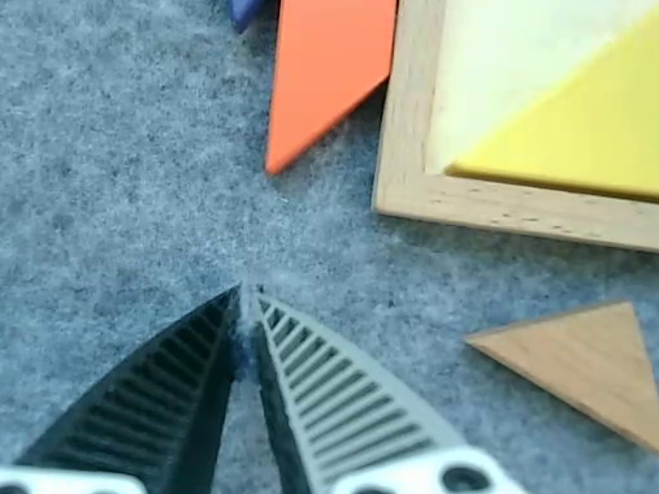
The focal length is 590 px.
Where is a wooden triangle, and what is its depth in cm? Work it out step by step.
Pixel: (584, 355)
Edges: (568, 402), (627, 302)
Apparent size = √((627 − 568)² + (402 − 302)²) = 116 px
Real size ≈ 2.3 cm
Depth = focal length × real size ÷ apparent size = 590 × 2.3 ÷ 116 = 11.7 cm
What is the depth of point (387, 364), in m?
0.128
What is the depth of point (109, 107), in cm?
13.5
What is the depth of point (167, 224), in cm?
13.3
